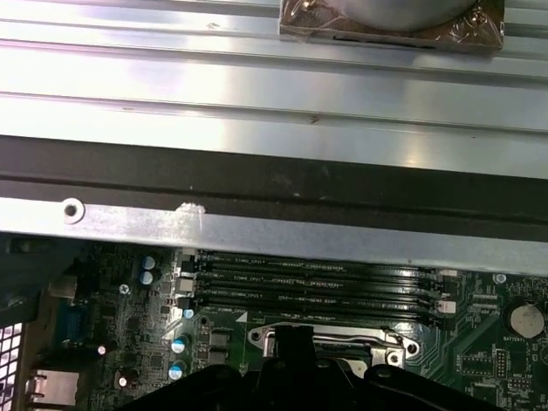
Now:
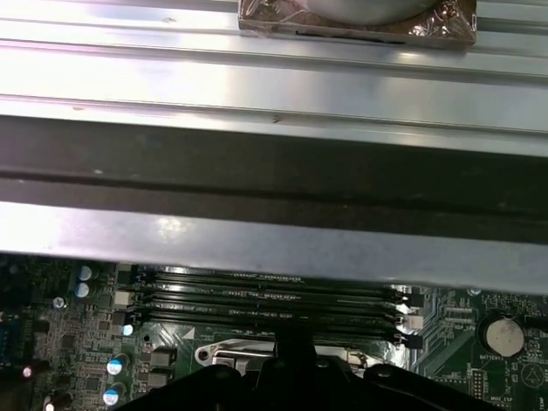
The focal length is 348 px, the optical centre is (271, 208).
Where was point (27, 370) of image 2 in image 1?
[101, 348]
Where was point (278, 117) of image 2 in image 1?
[316, 117]
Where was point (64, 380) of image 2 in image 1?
[131, 358]
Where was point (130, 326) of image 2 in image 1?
[191, 310]
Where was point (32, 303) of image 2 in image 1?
[100, 289]
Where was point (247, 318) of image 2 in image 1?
[294, 303]
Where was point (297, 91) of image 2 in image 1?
[334, 93]
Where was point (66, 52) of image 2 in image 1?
[117, 56]
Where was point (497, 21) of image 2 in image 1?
[524, 26]
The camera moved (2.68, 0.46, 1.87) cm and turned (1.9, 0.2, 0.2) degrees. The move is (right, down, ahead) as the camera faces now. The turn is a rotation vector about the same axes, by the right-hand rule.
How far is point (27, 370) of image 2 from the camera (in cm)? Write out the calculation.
Match in image 1: (101, 348)
Lens distortion: small
Without the rotation = (101, 348) rotated by (-1.9, -0.2, -0.2) degrees = (98, 362)
Parallax in x = 98 - 27 = 71 px
Pixels from centre = 98 - 271 = -173 px
Depth = (focal length * move right - pixels from centre * move ahead) / parallax = (348 * 2.68 - (-173) * 1.87) / 71 = (932.64 - (-323.51)) / 71 = 1256.15 / 71 = 17.7 cm
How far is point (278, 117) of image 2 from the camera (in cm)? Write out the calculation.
Match in image 1: (316, 117)
Lens distortion: small
Without the rotation = (316, 117) rotated by (-1.9, -0.2, -0.2) degrees = (314, 129)
Parallax in x = 314 - 278 = 36 px
Pixels from centre = 314 - 271 = 43 px
Depth = (focal length * move right - pixels from centre * move ahead) / parallax = (348 * 2.68 - 43 * 1.87) / 36 = (932.64 - 80.41) / 36 = 852.23 / 36 = 23.7 cm
